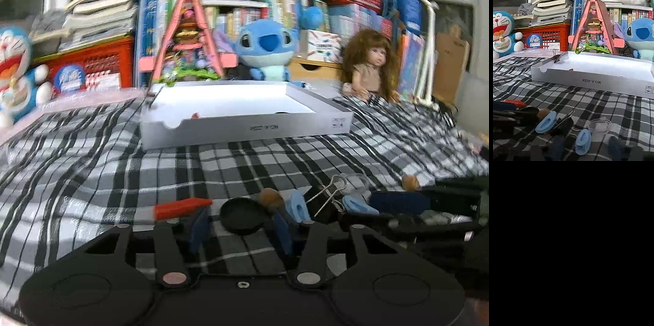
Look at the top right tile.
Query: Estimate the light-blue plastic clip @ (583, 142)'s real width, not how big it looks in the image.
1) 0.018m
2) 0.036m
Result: 1) 0.018m
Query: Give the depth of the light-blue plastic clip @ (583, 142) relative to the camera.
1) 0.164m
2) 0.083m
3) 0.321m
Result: 1) 0.164m
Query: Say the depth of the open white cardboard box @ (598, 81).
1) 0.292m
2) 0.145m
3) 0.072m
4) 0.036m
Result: 1) 0.292m
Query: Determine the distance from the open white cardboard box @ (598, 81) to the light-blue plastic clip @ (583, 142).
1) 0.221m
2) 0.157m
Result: 2) 0.157m
